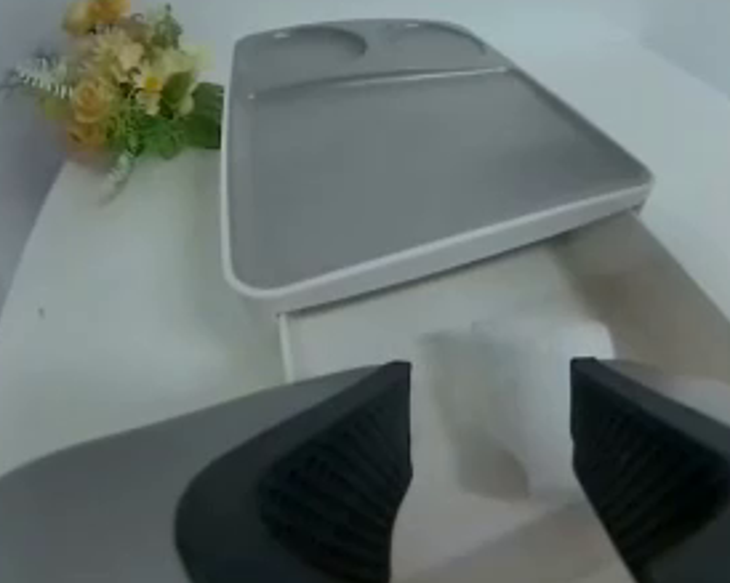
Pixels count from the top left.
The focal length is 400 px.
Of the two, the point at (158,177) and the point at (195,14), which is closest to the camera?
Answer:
point at (158,177)
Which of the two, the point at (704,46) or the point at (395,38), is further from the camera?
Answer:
point at (704,46)
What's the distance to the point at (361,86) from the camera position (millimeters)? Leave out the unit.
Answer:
226
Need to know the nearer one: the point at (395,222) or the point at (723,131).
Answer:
point at (395,222)
